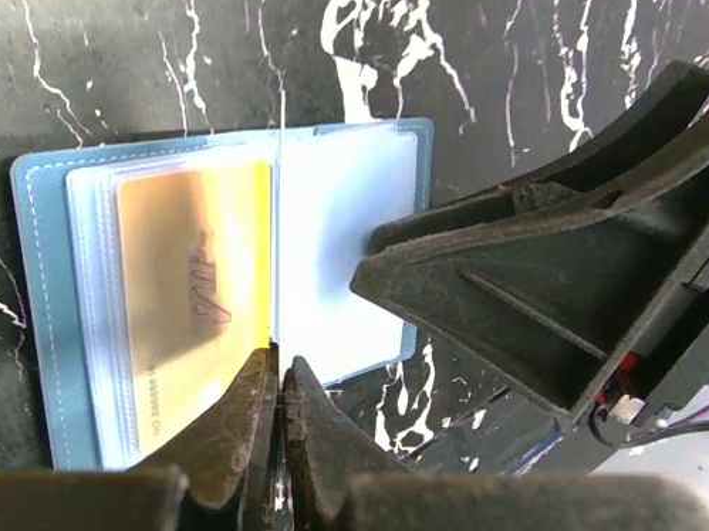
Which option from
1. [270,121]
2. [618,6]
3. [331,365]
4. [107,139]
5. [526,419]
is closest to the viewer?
[107,139]

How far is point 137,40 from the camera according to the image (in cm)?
16.7

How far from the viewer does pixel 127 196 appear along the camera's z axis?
165mm

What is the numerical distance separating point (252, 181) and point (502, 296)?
8.4cm

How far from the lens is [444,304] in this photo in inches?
7.90

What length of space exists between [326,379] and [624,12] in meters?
0.236

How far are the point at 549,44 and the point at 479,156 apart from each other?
6.1 centimetres

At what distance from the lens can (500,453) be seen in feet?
1.237

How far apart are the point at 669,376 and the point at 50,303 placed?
0.572 feet

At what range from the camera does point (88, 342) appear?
171 millimetres

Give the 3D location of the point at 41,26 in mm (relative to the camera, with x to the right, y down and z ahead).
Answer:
(-79, -61, 150)

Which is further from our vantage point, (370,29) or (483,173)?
(483,173)

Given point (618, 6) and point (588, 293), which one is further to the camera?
point (618, 6)

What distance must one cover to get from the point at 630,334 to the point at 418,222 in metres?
0.083

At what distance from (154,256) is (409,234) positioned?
0.096 meters

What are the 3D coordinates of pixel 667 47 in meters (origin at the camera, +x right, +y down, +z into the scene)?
(0.171, -0.120, 0.359)

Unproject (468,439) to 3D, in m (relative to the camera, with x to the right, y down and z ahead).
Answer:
(0.062, 0.097, 0.346)

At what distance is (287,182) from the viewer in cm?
20.6

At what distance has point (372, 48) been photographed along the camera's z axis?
0.733 ft

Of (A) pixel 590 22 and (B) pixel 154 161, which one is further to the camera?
(A) pixel 590 22

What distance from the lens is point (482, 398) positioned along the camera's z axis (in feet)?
1.124

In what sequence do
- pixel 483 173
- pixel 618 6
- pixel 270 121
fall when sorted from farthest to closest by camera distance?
pixel 618 6 → pixel 483 173 → pixel 270 121

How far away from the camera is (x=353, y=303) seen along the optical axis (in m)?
0.245
